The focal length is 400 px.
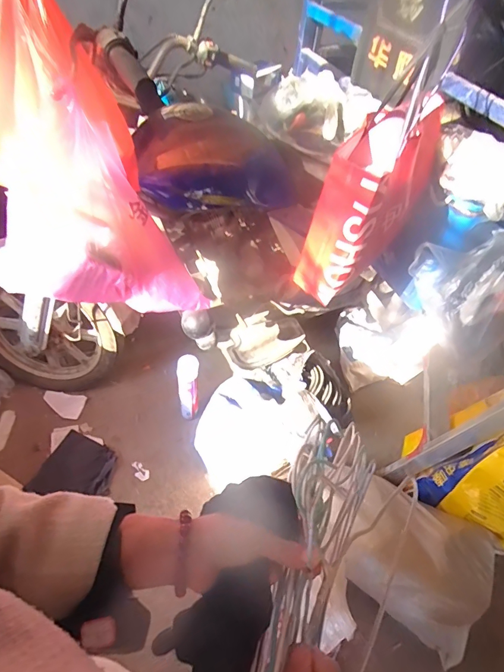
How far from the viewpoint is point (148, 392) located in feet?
5.26

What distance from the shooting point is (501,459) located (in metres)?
1.07

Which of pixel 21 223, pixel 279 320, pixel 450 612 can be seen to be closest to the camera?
pixel 21 223

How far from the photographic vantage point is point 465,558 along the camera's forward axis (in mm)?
1109

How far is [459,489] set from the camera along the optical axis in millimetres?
1185

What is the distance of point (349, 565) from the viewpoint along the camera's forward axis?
1.09 meters

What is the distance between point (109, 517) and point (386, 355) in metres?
1.55

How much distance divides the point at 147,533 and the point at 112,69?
2.615 ft

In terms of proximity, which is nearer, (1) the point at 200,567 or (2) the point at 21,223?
(1) the point at 200,567

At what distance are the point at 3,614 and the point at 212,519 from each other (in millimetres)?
168

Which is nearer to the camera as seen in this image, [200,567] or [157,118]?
[200,567]

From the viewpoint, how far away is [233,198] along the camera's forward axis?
122.1 cm

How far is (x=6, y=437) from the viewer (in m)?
1.45

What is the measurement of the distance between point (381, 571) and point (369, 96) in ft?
4.83

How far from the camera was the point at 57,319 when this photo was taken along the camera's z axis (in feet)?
4.55

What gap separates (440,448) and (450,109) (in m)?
1.76

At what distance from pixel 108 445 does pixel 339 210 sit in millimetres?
1243

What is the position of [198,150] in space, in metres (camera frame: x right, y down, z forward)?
(-0.136, -0.468, 1.003)

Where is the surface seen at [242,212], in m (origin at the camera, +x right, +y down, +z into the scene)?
(-0.032, -0.401, 1.295)

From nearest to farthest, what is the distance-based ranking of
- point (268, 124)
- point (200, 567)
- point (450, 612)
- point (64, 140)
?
point (200, 567) → point (64, 140) → point (450, 612) → point (268, 124)

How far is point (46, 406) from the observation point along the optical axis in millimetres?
1533

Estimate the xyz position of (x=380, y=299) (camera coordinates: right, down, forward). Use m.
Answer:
(0.588, -0.167, 1.818)

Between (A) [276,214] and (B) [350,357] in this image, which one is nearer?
(A) [276,214]
